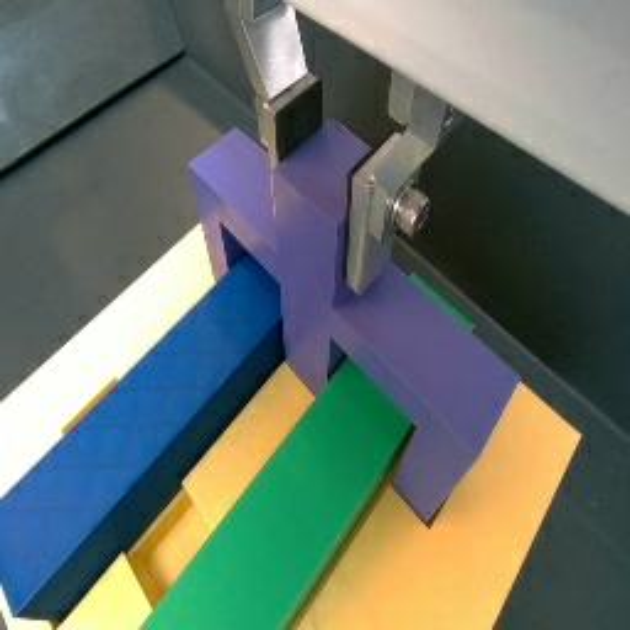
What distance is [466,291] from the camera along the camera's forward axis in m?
0.287

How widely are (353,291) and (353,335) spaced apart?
0.045ft

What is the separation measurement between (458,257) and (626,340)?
0.106m

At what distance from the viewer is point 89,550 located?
0.156m

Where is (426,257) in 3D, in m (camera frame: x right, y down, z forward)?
(0.094, -0.034, 0.303)

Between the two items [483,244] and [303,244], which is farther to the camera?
[483,244]

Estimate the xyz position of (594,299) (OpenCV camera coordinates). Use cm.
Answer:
(17.2, -0.7, 22.8)

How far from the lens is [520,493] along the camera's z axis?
17.8cm

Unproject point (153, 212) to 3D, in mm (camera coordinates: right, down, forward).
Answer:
(-135, -67, 334)

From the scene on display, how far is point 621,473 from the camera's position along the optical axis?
23.2 centimetres

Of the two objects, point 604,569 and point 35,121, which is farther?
point 35,121

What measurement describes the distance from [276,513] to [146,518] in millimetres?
70

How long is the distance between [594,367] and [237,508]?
0.229m

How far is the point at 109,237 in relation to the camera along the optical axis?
1.062 ft

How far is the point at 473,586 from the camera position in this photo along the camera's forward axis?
0.163 metres

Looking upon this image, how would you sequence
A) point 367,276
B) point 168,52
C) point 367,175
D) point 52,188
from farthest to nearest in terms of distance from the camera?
point 168,52 → point 52,188 → point 367,276 → point 367,175

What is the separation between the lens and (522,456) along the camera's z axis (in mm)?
186

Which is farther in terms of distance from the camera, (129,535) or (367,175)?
(129,535)

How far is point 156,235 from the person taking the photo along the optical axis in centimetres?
32.3

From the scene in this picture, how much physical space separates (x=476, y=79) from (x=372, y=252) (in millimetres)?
64

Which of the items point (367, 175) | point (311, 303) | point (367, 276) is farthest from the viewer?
point (311, 303)

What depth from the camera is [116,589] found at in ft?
0.544

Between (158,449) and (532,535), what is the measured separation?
168 millimetres
